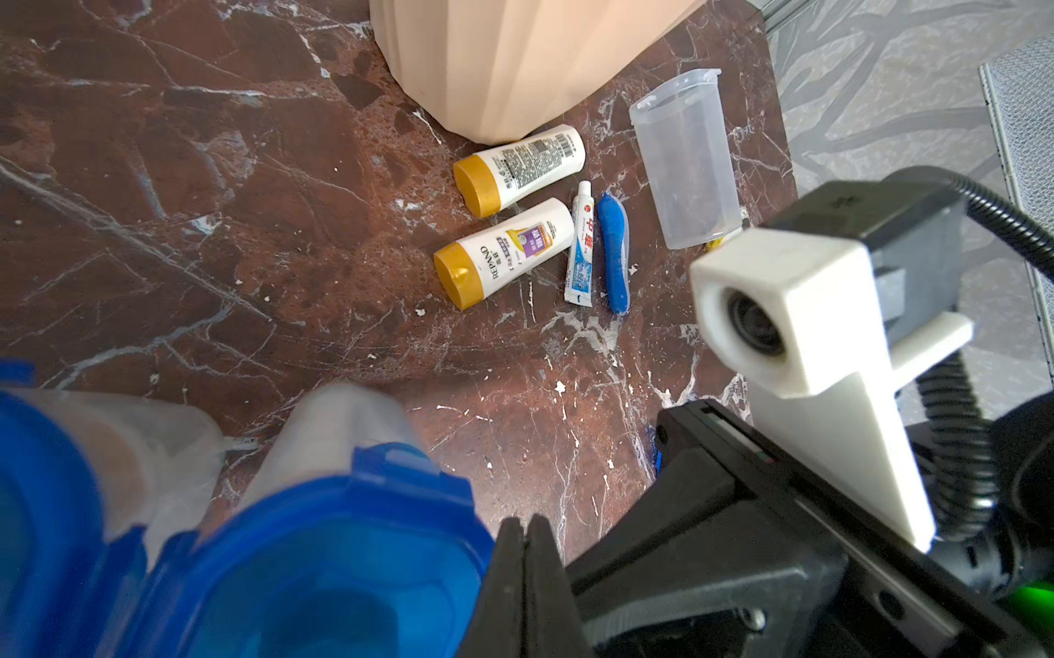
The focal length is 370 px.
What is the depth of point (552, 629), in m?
0.06
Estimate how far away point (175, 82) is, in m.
0.20
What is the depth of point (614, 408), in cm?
33.6
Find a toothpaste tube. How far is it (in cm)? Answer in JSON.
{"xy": [579, 259], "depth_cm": 32.4}
